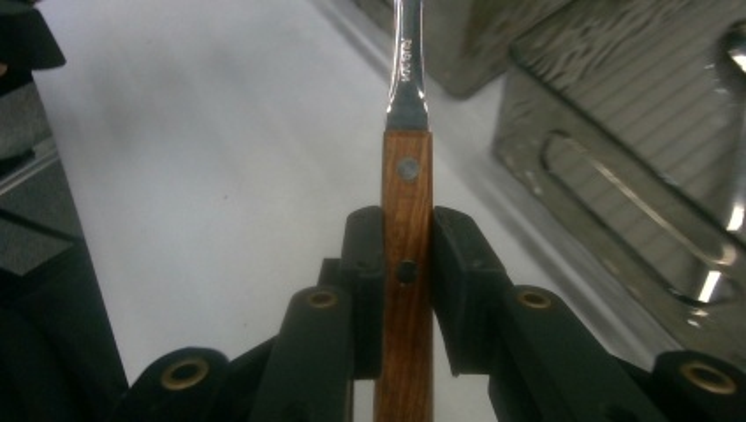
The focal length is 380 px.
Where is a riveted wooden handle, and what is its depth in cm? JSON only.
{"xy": [405, 203], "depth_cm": 8.6}
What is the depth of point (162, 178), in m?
0.25
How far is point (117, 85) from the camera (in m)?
0.29
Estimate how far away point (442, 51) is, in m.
0.21
